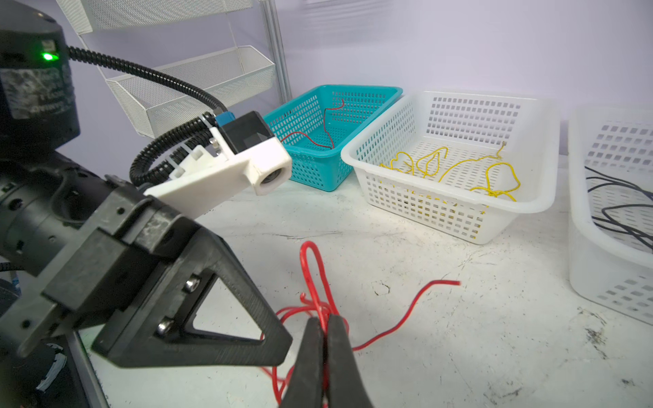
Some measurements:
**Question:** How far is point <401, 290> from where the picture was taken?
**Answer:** Roughly 29.6 centimeters

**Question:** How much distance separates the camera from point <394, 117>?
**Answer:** Roughly 47.8 centimeters

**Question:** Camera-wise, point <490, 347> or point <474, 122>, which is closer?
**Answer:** Point <490, 347>

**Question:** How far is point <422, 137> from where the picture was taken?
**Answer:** Roughly 56.9 centimeters

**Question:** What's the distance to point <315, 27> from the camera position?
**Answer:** Roughly 65.8 centimeters

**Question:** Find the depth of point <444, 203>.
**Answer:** Roughly 30.2 centimeters

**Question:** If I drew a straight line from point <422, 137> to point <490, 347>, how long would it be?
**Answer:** Roughly 44.2 centimeters

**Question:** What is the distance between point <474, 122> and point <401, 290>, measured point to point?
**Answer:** Roughly 40.9 centimeters

